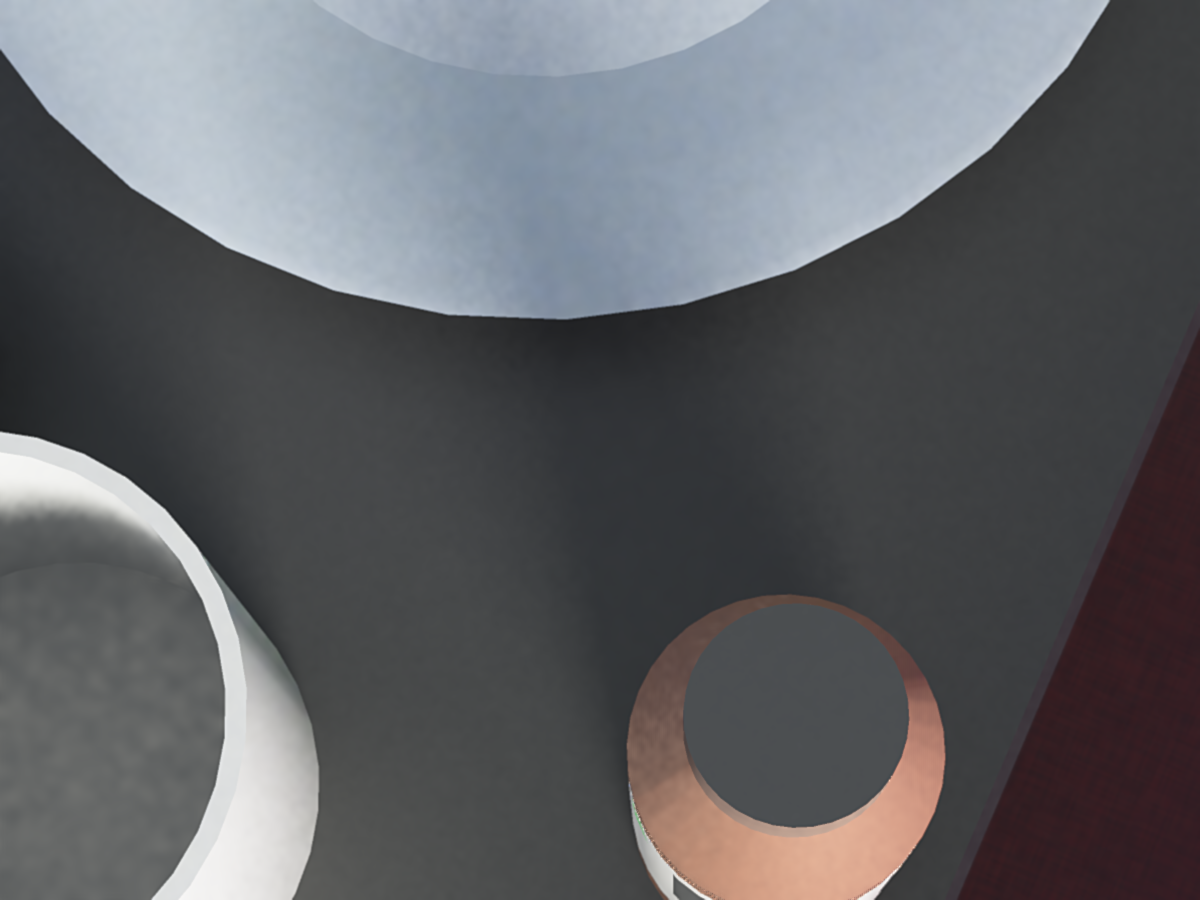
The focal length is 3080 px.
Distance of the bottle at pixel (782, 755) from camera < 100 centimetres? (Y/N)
Y
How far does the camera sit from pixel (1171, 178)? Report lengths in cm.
Roughly 55.4 centimetres from the viewpoint.
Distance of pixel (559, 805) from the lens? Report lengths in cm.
Pixel (559, 805) sits about 53.2 centimetres away.
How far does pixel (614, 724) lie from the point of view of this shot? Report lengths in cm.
Approximately 53.5 centimetres.
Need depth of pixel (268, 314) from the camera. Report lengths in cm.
Roughly 55.3 centimetres.
